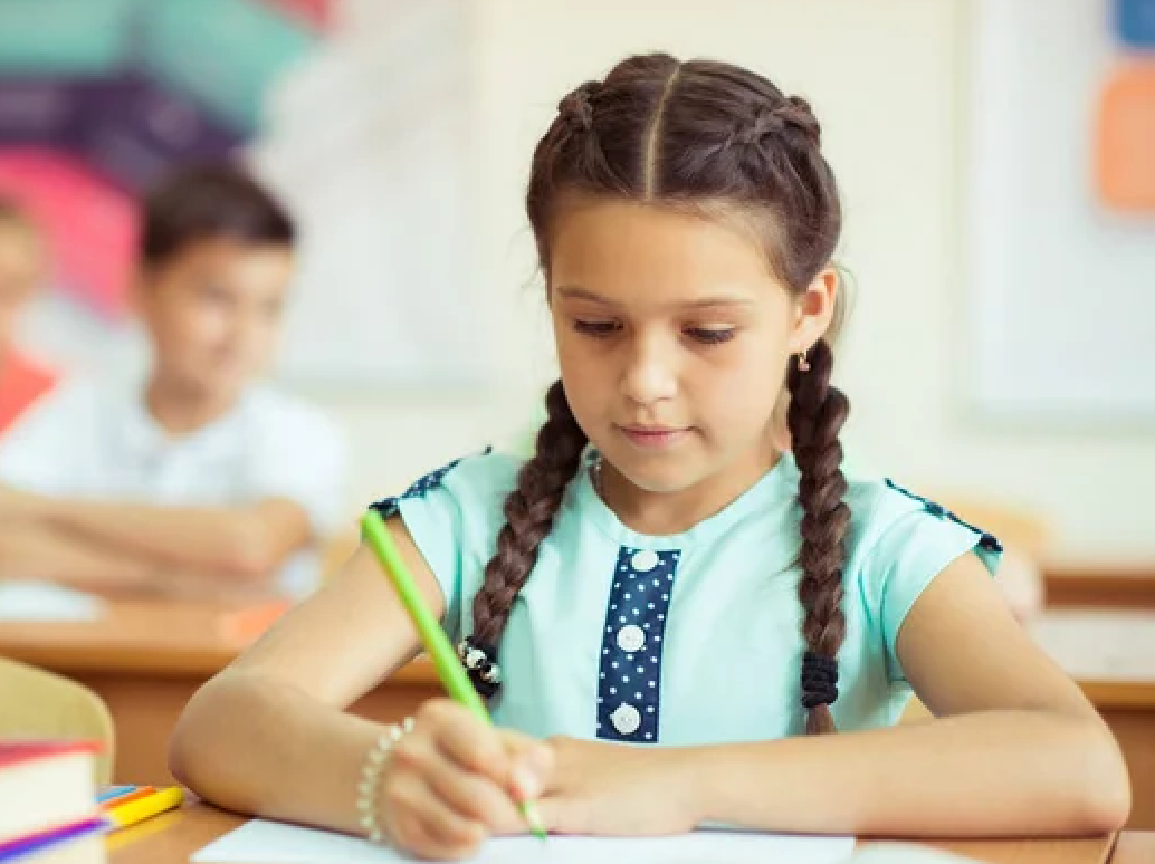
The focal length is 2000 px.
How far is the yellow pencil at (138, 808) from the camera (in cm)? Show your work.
Opposite edges: (105, 819), (182, 790)
True span across the view ≈ 5.2 cm
Span in the image = sqrt((182 - 105)^2 + (819 - 790)^2) = 82 px
Distance = focal length * true span / span in the image = 2000 * 5.2 / 82 = 126.8 cm
